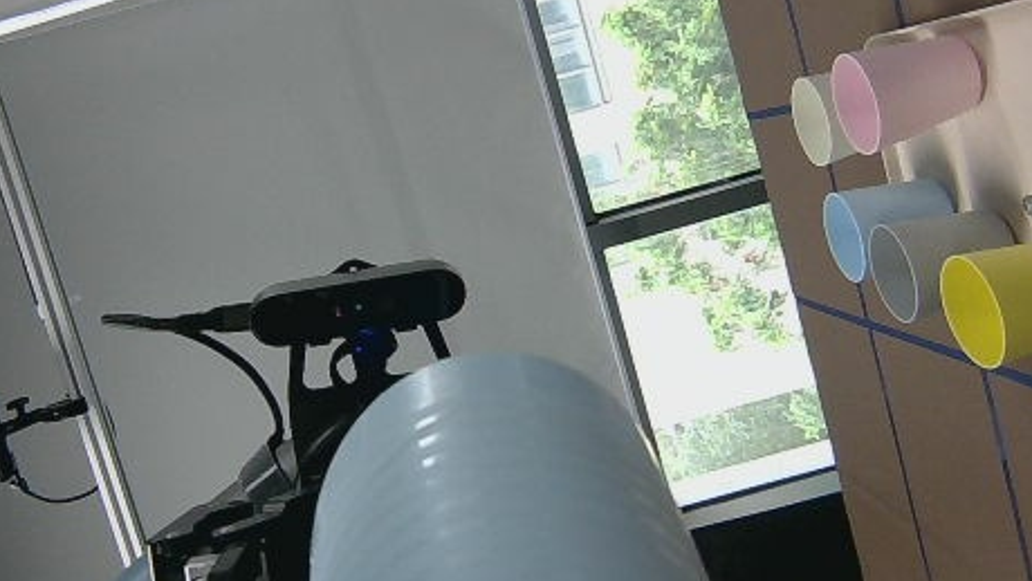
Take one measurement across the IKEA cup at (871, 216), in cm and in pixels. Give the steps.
True span ~ 9.6 cm
Edge pixels: (831, 247), (924, 177)
Span in the image = sqrt((924 - 831)**2 + (247 - 177)**2) = 116 px
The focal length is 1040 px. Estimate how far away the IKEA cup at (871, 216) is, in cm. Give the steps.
Distance from the camera = focal length * true span / span in the image = 1040 * 9.6 / 116 = 86.1 cm
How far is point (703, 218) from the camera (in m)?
2.365
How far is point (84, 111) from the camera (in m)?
2.205
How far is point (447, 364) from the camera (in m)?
0.172
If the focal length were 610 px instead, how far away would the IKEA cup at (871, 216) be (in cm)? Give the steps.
Distance from the camera = focal length * true span / span in the image = 610 * 9.6 / 116 = 50.5 cm
